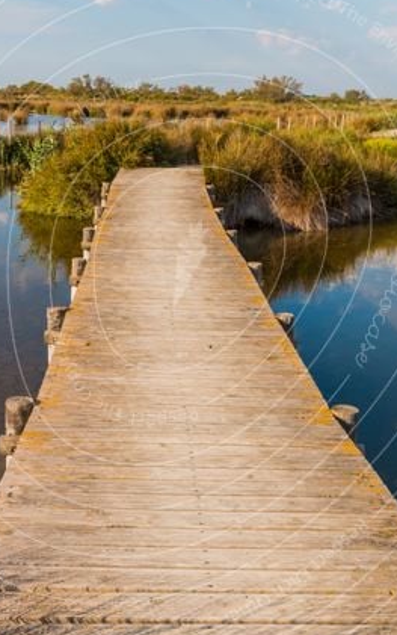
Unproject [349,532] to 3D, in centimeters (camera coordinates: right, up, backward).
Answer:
(80, -115, -467)

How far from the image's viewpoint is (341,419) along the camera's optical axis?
20.6 feet

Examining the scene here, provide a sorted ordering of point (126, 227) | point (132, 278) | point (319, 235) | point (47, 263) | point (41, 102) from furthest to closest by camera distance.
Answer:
point (41, 102)
point (319, 235)
point (47, 263)
point (126, 227)
point (132, 278)

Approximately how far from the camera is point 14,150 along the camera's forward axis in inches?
1124

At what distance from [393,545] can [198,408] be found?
220cm

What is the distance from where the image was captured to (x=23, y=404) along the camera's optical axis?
6.11 metres

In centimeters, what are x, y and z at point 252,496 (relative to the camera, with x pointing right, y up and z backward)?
(31, -104, -507)

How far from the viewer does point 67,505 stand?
4849 millimetres

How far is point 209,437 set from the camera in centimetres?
592

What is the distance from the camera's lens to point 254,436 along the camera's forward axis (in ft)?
19.6

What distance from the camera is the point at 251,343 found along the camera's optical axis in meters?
8.04

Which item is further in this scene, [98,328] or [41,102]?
[41,102]

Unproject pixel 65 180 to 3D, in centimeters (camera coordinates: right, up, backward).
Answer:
(-329, 338, -2148)

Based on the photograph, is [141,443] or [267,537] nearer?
[267,537]

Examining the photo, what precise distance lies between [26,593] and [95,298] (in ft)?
18.9

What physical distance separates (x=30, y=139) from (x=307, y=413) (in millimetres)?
23614

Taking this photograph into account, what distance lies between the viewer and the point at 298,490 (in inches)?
203

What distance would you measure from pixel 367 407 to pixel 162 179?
1076 centimetres

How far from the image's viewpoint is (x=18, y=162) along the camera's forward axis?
2821cm

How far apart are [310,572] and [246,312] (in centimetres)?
508

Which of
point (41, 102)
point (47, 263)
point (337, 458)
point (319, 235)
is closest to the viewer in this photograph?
point (337, 458)

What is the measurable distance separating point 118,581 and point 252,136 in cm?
1900

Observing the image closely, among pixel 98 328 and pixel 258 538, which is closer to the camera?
pixel 258 538
